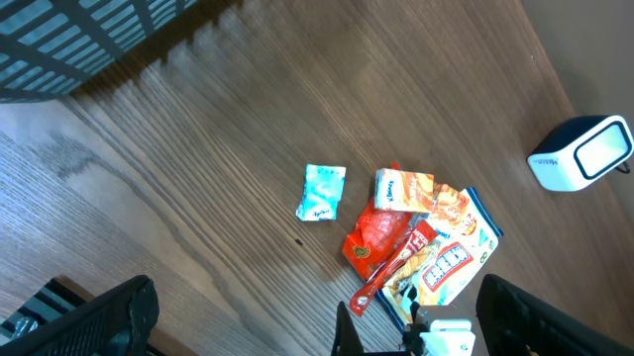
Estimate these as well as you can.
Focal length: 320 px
TCP vertical move in camera frame for the grey basket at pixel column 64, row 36 = Up.
the grey basket sideways distance from gripper = Left by 16.0 cm.
jaw tips to the grey basket forward along the tool axis = 15.1 cm.
